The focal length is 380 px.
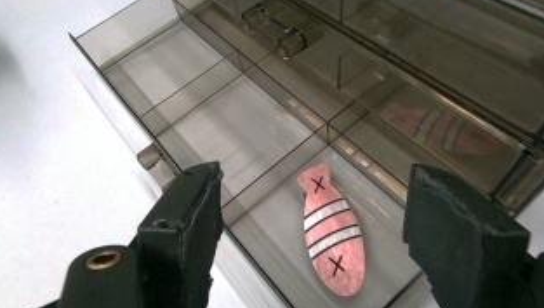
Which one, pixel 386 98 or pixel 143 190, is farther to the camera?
pixel 143 190

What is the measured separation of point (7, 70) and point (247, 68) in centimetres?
17.4

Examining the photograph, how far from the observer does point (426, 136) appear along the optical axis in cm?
13.5

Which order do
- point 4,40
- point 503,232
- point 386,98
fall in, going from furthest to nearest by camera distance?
point 4,40 → point 386,98 → point 503,232

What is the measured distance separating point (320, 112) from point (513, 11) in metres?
0.119

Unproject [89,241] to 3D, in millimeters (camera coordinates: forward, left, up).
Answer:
(180, 87, -42)

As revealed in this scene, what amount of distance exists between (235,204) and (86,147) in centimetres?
10.3

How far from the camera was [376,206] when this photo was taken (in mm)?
167

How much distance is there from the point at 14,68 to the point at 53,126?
73mm

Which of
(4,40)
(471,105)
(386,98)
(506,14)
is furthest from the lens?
(4,40)

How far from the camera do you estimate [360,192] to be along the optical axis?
171mm

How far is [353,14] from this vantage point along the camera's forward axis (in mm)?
128

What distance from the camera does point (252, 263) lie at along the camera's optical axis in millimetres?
160

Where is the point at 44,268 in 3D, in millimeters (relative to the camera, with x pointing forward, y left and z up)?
(175, 107, -54)

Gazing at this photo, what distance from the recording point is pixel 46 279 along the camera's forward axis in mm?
172

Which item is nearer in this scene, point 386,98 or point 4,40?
point 386,98

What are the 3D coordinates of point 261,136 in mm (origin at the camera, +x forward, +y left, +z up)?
(197, 5, 9)

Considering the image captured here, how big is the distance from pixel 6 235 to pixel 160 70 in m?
0.123

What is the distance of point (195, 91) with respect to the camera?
8.72 inches

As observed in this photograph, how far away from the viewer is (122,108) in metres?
0.225

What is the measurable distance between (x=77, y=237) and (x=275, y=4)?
143 millimetres

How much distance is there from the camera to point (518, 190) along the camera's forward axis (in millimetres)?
113

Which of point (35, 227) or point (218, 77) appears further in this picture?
point (218, 77)
